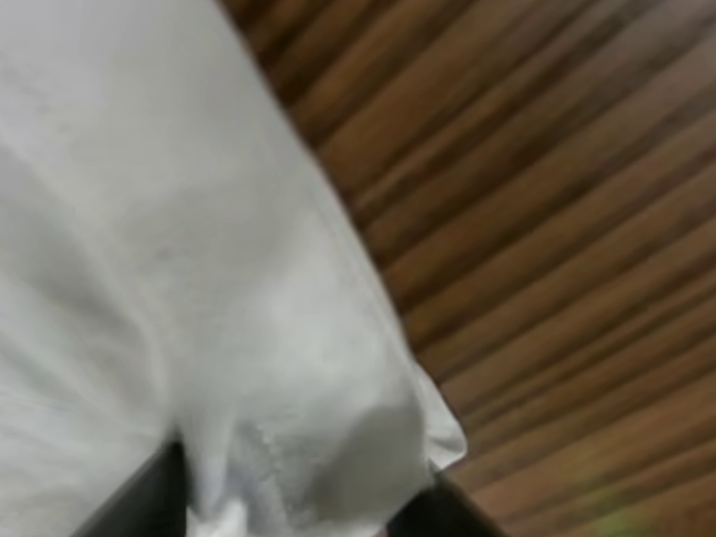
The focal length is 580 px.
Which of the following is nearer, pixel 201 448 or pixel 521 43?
pixel 521 43

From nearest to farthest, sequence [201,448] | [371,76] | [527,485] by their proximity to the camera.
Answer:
1. [371,76]
2. [201,448]
3. [527,485]

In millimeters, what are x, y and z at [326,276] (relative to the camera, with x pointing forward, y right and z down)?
(72, -4, 1)

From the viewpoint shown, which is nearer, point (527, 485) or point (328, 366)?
point (328, 366)

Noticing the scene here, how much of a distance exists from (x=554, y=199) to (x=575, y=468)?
0.062 m

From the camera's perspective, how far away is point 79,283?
0.065 meters

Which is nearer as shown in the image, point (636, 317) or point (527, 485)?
point (636, 317)

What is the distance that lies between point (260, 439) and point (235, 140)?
0.144 feet

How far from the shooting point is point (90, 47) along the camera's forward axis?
0.169ft

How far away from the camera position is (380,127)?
0.065 metres

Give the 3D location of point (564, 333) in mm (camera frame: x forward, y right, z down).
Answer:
(89, 30, 10)

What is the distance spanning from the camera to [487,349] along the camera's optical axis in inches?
3.52

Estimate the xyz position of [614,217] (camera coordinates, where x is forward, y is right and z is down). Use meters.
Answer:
(0.077, 0.032, -0.007)

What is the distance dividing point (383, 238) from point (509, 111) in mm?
21

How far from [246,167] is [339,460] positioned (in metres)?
0.048

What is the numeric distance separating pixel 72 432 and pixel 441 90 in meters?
0.066

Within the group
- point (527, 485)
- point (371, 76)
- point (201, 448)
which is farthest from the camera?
point (527, 485)

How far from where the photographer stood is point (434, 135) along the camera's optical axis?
6.6cm

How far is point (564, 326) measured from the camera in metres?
0.089

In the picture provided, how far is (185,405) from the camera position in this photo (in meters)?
0.077

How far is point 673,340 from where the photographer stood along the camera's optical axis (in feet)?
0.309

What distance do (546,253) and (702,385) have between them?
0.045 metres

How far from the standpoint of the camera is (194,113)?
0.057 meters
